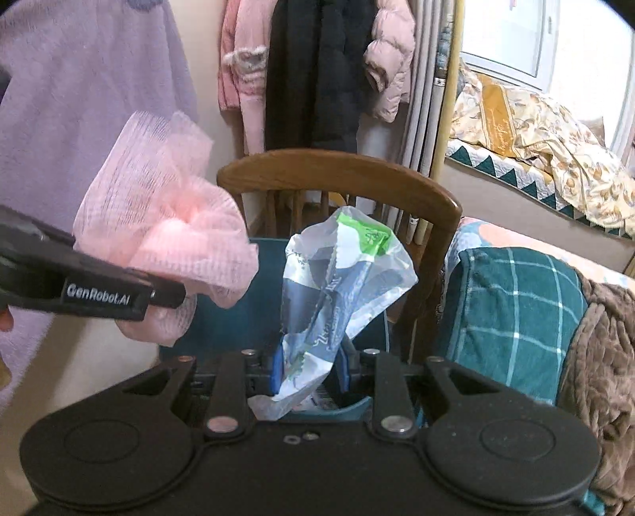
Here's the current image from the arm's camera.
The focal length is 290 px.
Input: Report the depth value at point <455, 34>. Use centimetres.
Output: 74.6
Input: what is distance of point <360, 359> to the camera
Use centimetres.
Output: 10.2
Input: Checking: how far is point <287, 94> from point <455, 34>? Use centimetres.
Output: 70.4
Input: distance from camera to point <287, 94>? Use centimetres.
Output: 78.9
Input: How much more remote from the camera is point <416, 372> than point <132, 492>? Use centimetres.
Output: 5.7
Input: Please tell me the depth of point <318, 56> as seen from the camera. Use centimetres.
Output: 65.4
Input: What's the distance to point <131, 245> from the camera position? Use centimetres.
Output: 13.5
